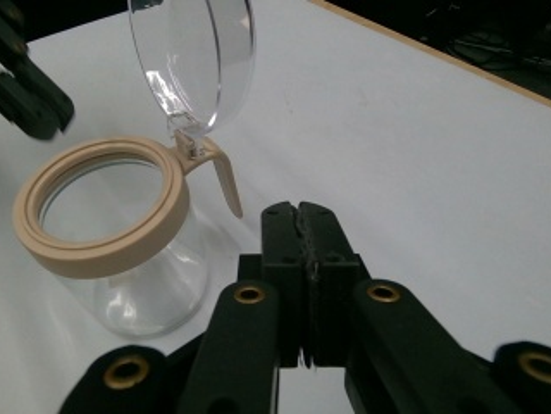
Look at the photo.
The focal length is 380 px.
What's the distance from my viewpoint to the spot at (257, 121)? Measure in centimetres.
I'd say 35.0 cm.
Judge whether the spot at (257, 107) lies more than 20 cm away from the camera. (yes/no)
Yes.
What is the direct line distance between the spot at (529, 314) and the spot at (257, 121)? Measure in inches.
About 10.0 in.
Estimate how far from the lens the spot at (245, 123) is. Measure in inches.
It's 13.8 in away.
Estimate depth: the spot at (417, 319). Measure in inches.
Approximately 2.5 in.
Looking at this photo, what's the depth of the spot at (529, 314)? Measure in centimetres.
23.2 cm from the camera.
